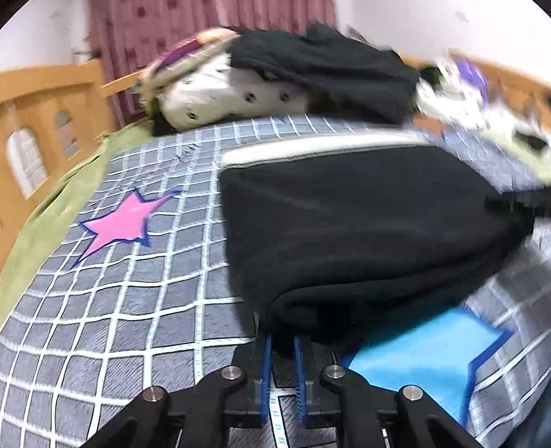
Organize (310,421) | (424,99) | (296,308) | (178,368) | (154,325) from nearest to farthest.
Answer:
(310,421), (296,308), (178,368), (154,325), (424,99)

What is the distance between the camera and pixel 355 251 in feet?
0.448

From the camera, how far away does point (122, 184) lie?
41.8 centimetres

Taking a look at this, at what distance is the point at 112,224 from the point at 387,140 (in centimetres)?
39.8

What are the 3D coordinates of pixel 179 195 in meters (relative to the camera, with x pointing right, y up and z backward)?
(-0.135, 0.043, -0.339)

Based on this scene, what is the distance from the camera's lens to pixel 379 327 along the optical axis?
0.442ft

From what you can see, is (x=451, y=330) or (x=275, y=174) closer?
(x=451, y=330)

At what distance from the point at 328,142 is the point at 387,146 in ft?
0.258

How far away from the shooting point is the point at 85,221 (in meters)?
0.323

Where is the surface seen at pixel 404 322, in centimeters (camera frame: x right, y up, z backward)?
(8.5, -6.3, -14.2)

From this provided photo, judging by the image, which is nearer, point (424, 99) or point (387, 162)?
point (387, 162)

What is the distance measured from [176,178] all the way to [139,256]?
0.186 m

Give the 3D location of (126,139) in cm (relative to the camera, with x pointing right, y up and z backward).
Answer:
(-53.1, 32.1, -76.4)

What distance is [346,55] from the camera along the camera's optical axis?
1.775 feet

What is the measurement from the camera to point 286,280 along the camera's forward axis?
116mm

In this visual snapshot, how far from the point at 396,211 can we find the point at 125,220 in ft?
1.064

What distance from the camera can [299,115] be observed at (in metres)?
0.642

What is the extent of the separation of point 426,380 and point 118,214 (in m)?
0.404

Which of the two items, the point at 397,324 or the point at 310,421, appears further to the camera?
the point at 397,324

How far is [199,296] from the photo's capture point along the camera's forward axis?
0.187 m

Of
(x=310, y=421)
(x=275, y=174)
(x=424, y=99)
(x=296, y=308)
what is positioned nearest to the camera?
(x=310, y=421)

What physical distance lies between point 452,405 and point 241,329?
0.150 m

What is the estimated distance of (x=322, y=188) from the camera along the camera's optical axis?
231 mm
